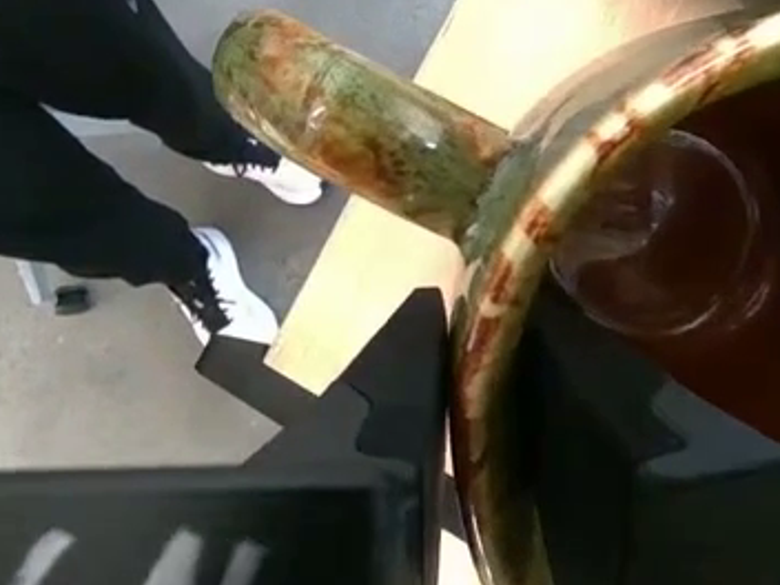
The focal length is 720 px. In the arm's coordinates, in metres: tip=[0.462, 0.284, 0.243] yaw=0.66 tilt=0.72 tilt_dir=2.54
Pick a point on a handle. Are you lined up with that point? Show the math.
Handle: pixel (384, 138)
Spot straight below the gripper: (486, 320)
Error right in the image ≈ -0.011 m
Error up in the image ≈ 0.024 m
Image right, in the arm's axes = (cos(yaw), sin(yaw)) = (cos(0.66), sin(0.66)) = (0.790, 0.613)
Image up, in the arm's axes = (-sin(yaw), cos(yaw)) = (-0.613, 0.790)
Move = error right * image right + error up * image up = -0.011 * (0.790, 0.613) + 0.024 * (-0.613, 0.790) = (-0.023, 0.012) m
Target = tip + move = (0.462, 0.284) + (-0.023, 0.012) = (0.439, 0.296) m
Distance to move = sqrt((-0.023)^2 + 0.012^2) = 0.026 m
Lined up (within 0.02 m)? 0.026 >= 0.02, so no
